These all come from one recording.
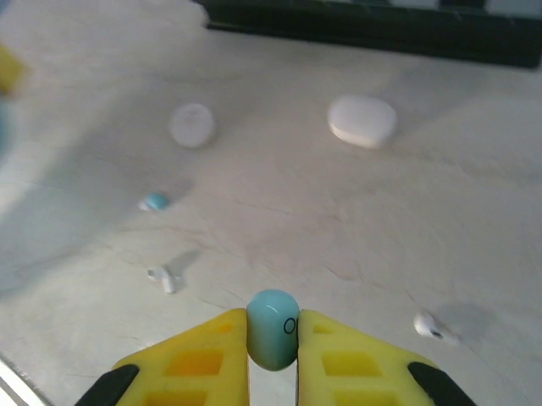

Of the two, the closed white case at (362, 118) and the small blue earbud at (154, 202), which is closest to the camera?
The closed white case
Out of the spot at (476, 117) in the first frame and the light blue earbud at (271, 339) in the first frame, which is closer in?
The light blue earbud at (271, 339) in the first frame
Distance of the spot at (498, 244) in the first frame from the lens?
Roughly 10.4 in
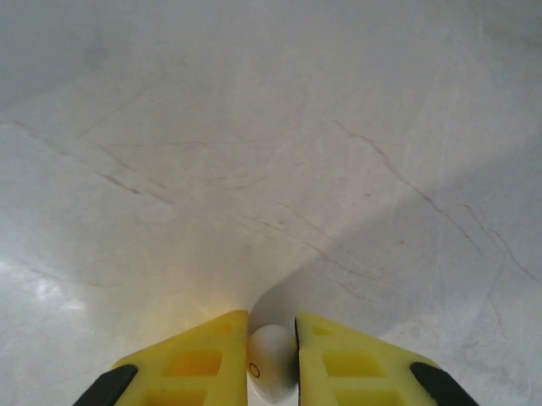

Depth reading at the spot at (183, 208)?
Roughly 3.2 in
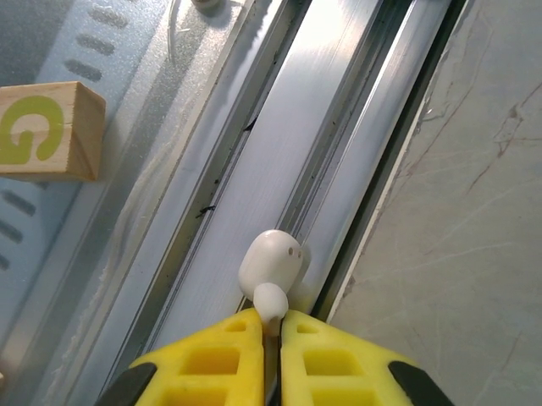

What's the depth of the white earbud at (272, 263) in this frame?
Roughly 3.6 in
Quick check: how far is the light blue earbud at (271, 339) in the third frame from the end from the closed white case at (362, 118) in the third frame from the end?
Roughly 10.0 in
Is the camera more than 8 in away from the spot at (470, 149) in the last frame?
No
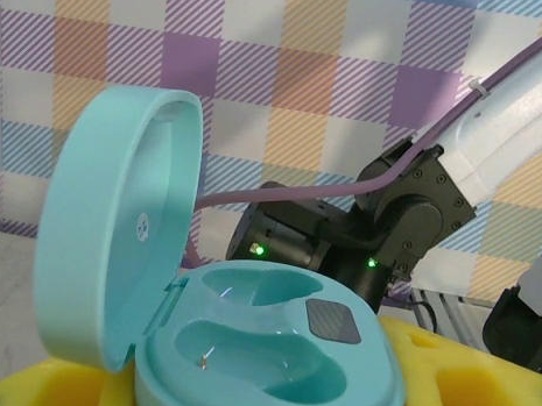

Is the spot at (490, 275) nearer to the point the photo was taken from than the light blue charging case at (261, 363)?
No
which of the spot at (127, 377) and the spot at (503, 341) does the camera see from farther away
The spot at (503, 341)
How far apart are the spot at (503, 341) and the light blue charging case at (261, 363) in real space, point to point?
Roughly 15.5 in
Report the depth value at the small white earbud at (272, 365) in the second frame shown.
Roughly 3.3 in
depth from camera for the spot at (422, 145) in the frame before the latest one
Roughly 3.7 in
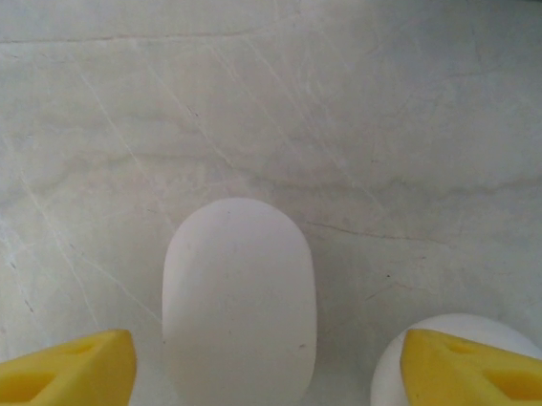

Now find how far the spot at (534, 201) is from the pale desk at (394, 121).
Roughly 1.9 in
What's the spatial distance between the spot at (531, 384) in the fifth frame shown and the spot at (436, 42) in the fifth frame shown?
Roughly 4.1 in
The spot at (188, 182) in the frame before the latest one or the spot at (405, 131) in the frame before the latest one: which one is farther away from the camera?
The spot at (405, 131) in the frame before the latest one
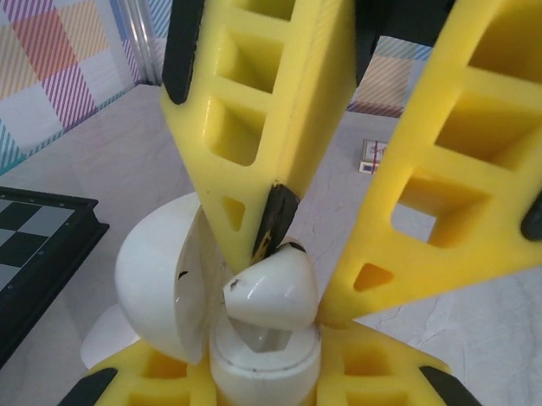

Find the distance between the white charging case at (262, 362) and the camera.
Roughly 2.1 in
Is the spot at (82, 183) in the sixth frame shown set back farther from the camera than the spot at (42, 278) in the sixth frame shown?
Yes
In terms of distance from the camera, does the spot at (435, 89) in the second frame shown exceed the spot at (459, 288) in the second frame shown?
No
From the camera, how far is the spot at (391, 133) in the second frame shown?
Roughly 3.6 in
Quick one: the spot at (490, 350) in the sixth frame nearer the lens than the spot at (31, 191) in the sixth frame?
Yes
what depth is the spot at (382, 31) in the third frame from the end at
Roughly 25.2 in
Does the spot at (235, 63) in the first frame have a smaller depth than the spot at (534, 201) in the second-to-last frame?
No
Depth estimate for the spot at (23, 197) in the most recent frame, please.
Roughly 15.0 in
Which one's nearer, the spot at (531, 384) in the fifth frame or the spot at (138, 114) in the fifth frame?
The spot at (531, 384) in the fifth frame
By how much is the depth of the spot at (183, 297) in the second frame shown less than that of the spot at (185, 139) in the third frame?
0.9 in
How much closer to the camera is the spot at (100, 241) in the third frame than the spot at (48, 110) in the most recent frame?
18.2 in
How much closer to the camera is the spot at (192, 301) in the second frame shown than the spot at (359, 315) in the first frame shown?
7.3 in
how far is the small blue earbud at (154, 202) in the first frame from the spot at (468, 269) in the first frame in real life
Roughly 11.5 in
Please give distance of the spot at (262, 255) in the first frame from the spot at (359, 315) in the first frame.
Roughly 3.9 in
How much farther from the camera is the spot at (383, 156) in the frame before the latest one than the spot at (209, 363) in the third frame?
2.0 in
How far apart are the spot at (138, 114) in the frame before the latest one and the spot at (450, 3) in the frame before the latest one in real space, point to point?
Roughly 4.4 in
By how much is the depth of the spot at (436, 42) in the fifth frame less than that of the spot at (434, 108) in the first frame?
7.2 in
